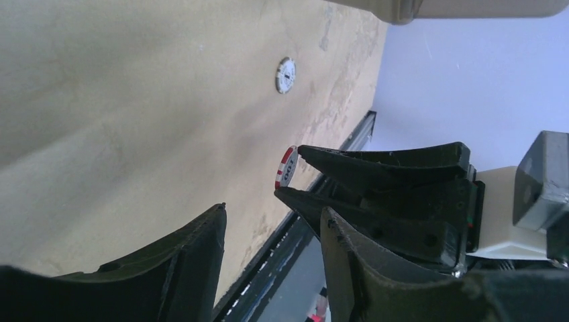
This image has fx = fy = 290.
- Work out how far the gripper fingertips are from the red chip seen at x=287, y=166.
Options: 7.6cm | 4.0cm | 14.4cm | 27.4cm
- 7.6cm
